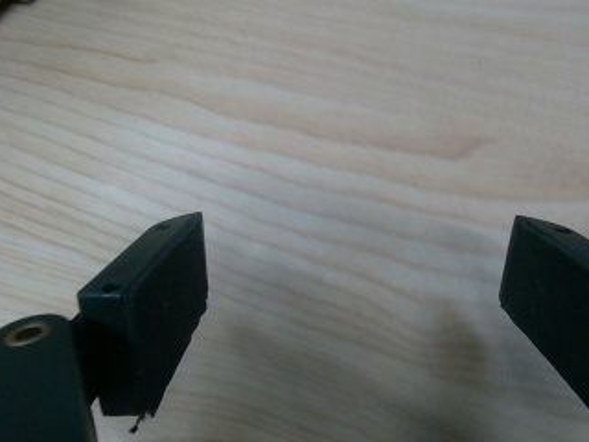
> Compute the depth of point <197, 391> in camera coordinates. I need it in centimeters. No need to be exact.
That's 11 centimeters.
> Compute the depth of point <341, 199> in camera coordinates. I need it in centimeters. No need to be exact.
That's 13 centimeters.
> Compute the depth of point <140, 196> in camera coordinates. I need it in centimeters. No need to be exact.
That's 14 centimeters.
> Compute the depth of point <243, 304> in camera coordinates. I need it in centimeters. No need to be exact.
That's 12 centimeters.
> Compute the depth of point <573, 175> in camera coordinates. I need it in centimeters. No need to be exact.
That's 13 centimeters.
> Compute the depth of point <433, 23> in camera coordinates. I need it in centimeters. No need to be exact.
That's 17 centimeters.
